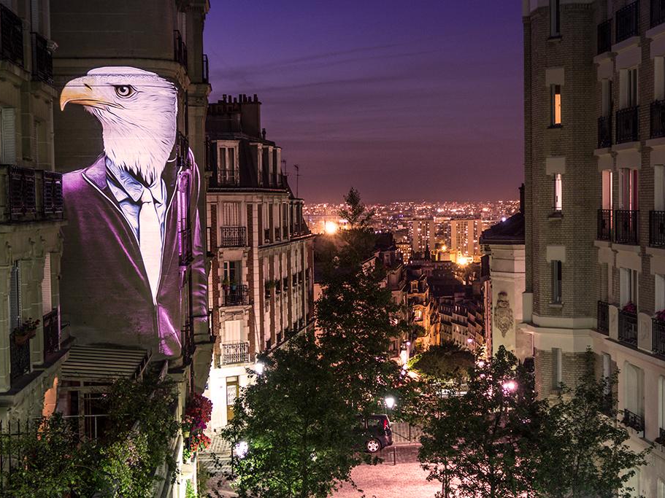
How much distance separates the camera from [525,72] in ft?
115

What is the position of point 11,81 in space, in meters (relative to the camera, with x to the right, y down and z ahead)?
(-6.25, -3.26, 17.69)

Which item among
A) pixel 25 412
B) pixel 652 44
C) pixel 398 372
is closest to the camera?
pixel 25 412

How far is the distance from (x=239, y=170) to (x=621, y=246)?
91.4 ft

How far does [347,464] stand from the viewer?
26.9 meters

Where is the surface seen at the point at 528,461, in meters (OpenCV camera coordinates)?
(4.88, 5.30, 22.76)

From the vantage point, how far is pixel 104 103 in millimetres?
28307

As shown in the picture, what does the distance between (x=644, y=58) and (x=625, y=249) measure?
608cm

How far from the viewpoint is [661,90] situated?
2724cm

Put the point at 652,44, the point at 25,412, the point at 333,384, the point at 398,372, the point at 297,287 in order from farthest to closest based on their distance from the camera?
the point at 297,287 → the point at 398,372 → the point at 333,384 → the point at 652,44 → the point at 25,412

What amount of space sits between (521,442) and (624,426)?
7744 millimetres

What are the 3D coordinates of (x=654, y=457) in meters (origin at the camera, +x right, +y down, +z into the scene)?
(9.54, 6.19, 27.07)

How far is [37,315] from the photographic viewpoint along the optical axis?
19.0 metres

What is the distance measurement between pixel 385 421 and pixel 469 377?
18134 millimetres

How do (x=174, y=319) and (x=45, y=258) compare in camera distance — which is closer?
(x=45, y=258)

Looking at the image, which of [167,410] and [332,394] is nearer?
[167,410]

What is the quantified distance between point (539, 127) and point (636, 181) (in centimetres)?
476

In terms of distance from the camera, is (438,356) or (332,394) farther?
(438,356)

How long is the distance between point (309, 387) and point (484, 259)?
40.2 m

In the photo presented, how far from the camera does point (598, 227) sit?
3224cm

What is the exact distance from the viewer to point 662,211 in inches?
1064

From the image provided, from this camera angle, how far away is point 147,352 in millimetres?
28892

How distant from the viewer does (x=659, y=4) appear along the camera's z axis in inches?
1059
